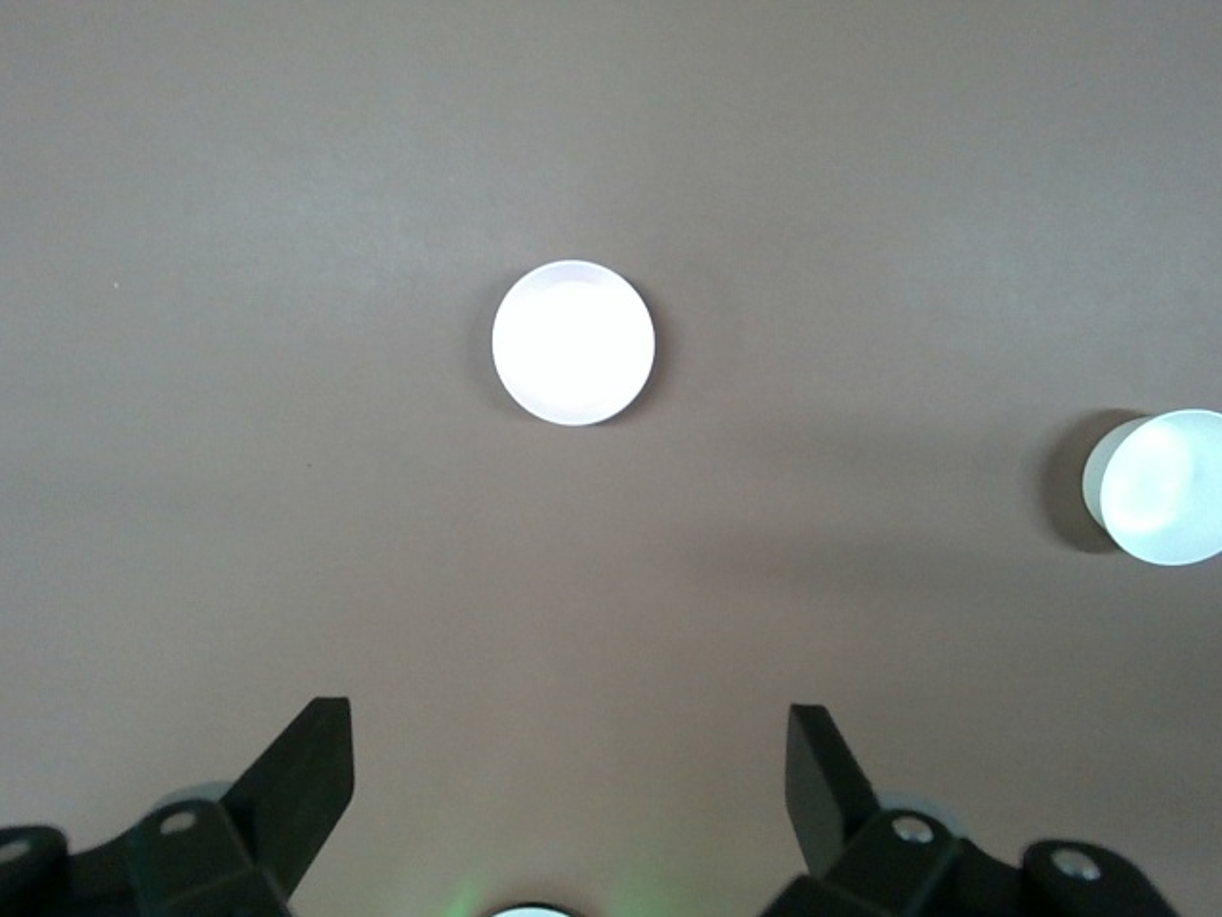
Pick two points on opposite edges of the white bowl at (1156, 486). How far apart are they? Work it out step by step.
True span ≈ 11.1 cm
Edge pixels: (1152, 417), (1152, 562)
Span in pixels = 562 − 417 = 145 px
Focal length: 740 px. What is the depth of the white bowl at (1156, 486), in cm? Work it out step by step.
Depth = focal length × true span ÷ span in pixels = 740 × 11.1 ÷ 145 = 56.6 cm
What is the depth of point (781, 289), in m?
0.575
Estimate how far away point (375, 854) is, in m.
0.679
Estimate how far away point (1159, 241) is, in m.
0.558
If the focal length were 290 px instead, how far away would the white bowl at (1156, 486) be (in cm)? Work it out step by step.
Depth = focal length × true span ÷ span in pixels = 290 × 11.1 ÷ 145 = 22.2 cm
